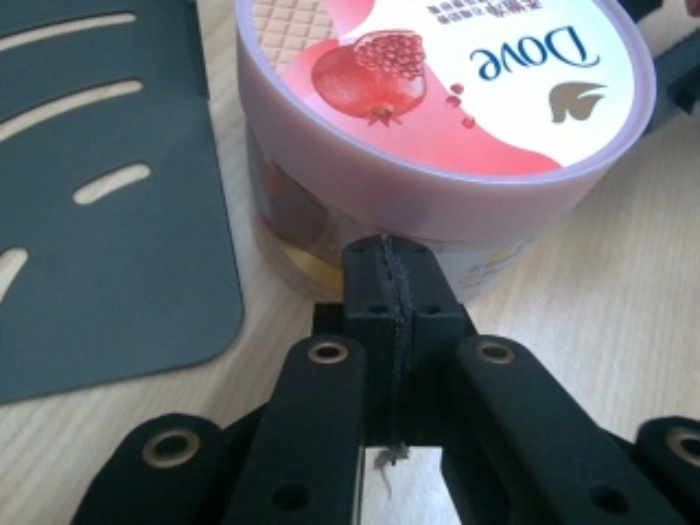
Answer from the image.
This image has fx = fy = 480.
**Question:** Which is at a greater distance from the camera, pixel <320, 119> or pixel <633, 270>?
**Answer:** pixel <633, 270>

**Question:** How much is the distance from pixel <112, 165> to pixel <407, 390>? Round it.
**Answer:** roughly 5 inches

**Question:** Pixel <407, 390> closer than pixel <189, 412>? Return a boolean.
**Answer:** true

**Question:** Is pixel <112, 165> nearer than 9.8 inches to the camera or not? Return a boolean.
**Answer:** true

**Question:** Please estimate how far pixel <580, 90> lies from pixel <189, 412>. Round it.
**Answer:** roughly 5 inches

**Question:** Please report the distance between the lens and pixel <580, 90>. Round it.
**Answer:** roughly 3 inches

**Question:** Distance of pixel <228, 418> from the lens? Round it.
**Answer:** roughly 5 inches

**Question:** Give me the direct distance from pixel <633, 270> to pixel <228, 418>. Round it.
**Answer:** roughly 6 inches

